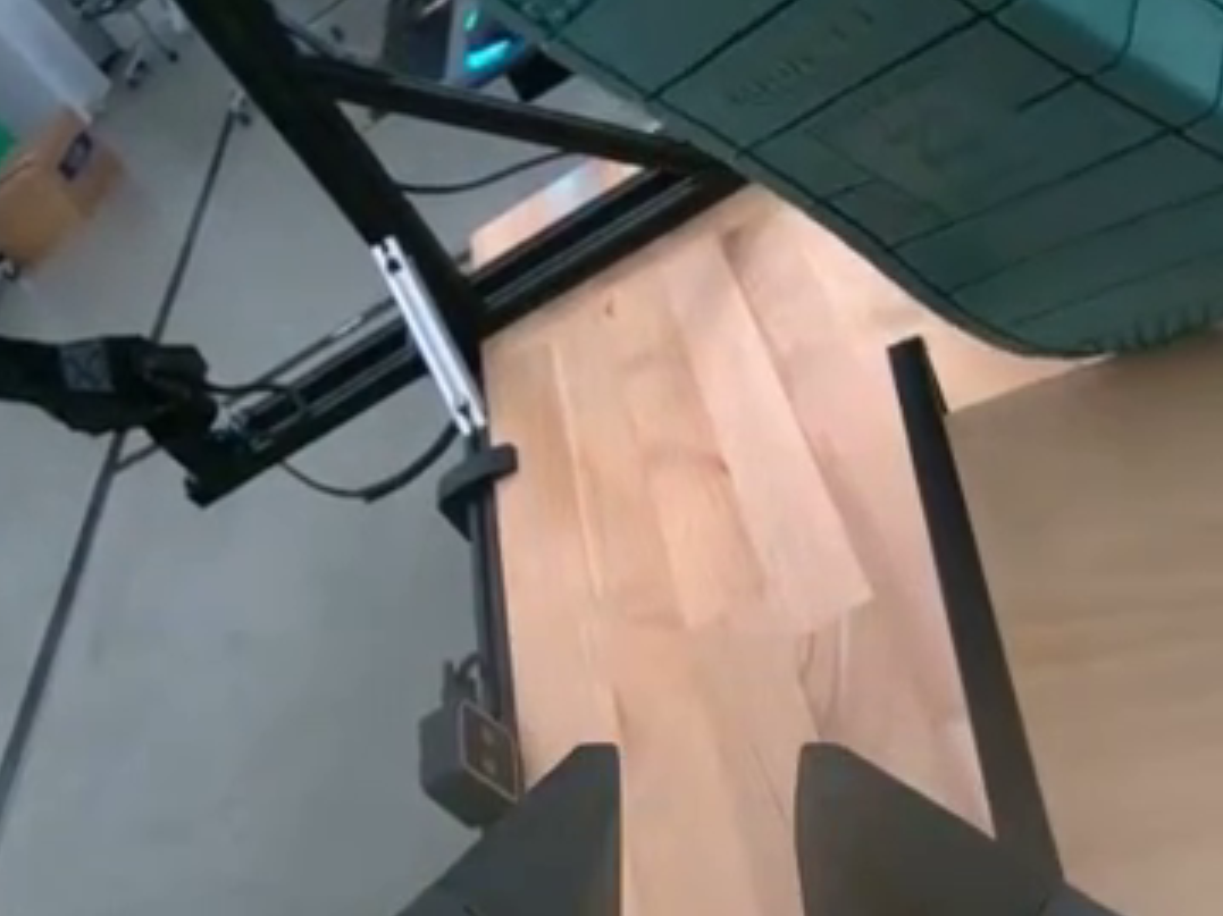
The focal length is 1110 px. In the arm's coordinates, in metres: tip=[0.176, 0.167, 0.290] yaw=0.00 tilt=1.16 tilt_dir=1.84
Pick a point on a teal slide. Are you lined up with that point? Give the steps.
Teal slide: pixel (1054, 90)
Where the gripper would land if lowered vertically: below the image
Gap right in the image ≈ 0.064 m
Gap up in the image ≈ 0.176 m
Image right, in the arm's axes = (cos(yaw), sin(yaw)) = (cos(0.00), sin(0.00)) = (1.000, 0.000)
Image up, in the arm's axes = (-sin(yaw), cos(yaw)) = (0.000, 1.000)
Move = gap right · image right + gap up · image up = 0.064 · (1.000, 0.000) + 0.176 · (0.000, 1.000) = (0.064, 0.176) m
New position = tip + move = (0.176, 0.167) + (0.064, 0.176) = (0.240, 0.343) m
Distance to move = √(0.064² + 0.176²) = 0.187 m
Lined up (within 0.02 m)? 0.187 ≥ 0.02, so no
